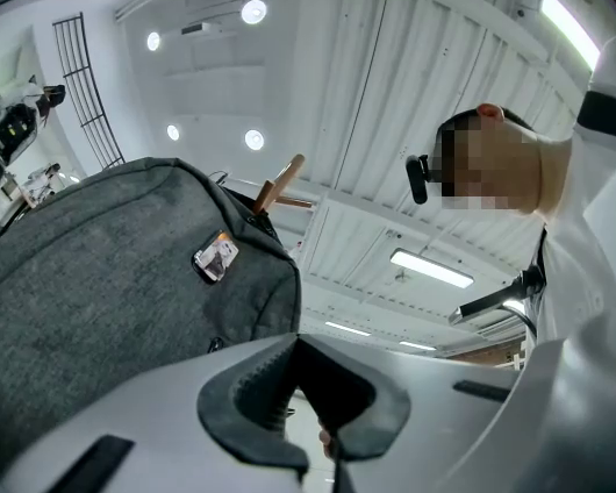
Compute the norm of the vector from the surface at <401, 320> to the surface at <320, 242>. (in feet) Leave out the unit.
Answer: 7.2
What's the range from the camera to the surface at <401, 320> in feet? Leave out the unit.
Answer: 9.5
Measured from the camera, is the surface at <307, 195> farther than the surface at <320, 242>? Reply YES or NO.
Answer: NO
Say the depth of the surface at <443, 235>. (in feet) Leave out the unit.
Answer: 5.4
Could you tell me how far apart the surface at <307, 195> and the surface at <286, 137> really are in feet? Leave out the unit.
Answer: 1.9
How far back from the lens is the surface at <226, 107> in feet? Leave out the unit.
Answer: 4.6
